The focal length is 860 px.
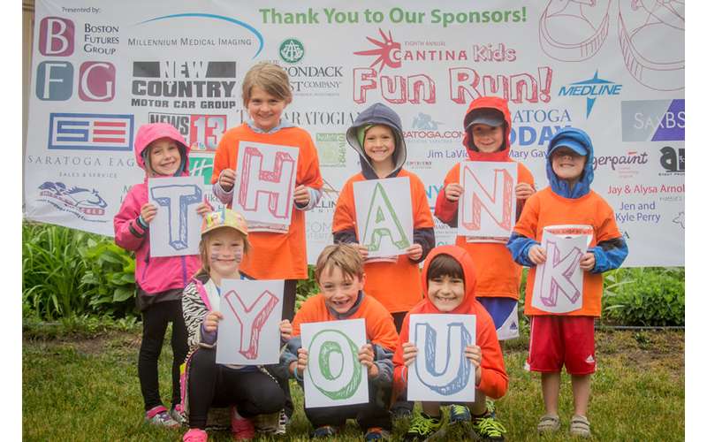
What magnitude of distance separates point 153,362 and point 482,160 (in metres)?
2.36

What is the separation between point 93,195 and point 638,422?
459 cm

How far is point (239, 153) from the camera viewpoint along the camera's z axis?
202 inches

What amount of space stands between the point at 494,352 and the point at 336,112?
3.21 m

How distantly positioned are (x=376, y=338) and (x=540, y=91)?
11.0 feet

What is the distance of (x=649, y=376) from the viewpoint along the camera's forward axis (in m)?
6.36

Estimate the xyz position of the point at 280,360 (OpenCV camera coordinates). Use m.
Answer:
(-0.39, 0.75, 4.64)

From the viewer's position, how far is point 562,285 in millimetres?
4781

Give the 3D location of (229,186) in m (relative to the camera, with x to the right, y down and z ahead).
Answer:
(-0.75, -0.20, 5.15)

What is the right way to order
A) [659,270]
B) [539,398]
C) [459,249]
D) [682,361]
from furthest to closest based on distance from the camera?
1. [659,270]
2. [682,361]
3. [539,398]
4. [459,249]

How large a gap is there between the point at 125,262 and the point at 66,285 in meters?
0.62

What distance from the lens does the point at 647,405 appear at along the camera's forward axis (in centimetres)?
558

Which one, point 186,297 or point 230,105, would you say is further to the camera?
point 230,105

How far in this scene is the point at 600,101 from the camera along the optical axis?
7.09 meters

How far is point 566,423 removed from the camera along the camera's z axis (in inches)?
201

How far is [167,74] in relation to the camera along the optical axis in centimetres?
714

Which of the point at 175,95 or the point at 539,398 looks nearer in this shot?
the point at 539,398

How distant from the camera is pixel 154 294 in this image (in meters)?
5.14

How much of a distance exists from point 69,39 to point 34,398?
3019 mm

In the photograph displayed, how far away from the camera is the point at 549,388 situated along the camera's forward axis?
16.2 ft

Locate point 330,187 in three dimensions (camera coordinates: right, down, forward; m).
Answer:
(-0.20, -0.28, 7.20)

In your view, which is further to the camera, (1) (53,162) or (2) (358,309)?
(1) (53,162)

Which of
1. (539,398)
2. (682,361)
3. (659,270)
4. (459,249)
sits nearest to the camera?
(459,249)
